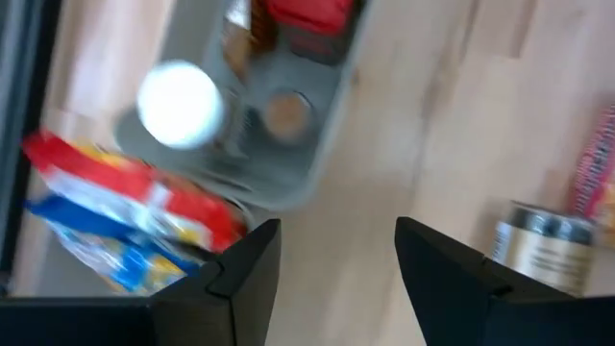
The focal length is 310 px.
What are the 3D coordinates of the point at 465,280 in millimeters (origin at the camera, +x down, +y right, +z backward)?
(22, 33, -66)

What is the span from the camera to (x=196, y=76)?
16.3 centimetres

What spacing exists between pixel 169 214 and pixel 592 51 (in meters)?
0.331

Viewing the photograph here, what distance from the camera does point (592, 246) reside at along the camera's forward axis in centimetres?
20.3

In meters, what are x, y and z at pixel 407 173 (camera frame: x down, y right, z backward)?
(-0.002, 0.083, -0.264)

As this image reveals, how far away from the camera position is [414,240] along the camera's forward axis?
0.089m

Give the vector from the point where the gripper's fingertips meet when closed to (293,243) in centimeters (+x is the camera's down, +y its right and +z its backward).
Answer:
(4.1, -2.5, -16.6)

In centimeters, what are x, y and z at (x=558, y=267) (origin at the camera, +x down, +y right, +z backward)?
(6.0, 16.3, -20.1)

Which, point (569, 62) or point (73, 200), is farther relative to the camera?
point (569, 62)

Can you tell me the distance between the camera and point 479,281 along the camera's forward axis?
6.3 cm

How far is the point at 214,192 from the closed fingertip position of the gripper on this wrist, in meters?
0.084

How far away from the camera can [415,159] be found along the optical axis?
0.862 ft

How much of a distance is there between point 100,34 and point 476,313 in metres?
0.355

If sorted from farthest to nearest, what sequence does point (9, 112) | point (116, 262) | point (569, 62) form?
point (9, 112)
point (569, 62)
point (116, 262)

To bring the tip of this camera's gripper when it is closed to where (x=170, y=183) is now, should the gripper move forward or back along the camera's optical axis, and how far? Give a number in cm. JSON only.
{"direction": "forward", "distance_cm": 5.5}

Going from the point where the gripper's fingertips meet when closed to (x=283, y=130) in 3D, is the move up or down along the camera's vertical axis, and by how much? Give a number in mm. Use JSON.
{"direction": "up", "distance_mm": 49}

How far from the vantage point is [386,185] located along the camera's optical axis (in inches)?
10.48

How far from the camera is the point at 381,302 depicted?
0.893 feet

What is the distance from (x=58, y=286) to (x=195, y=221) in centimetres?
17.0

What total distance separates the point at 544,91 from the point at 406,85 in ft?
0.361

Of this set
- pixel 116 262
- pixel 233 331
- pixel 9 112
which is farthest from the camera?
pixel 9 112

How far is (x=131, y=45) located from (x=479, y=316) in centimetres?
33.0

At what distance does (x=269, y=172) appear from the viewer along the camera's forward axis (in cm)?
26.8

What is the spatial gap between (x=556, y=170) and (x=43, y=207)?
364 millimetres

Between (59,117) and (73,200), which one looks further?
(59,117)

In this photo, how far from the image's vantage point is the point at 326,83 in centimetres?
26.5

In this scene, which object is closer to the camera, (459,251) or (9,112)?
(459,251)
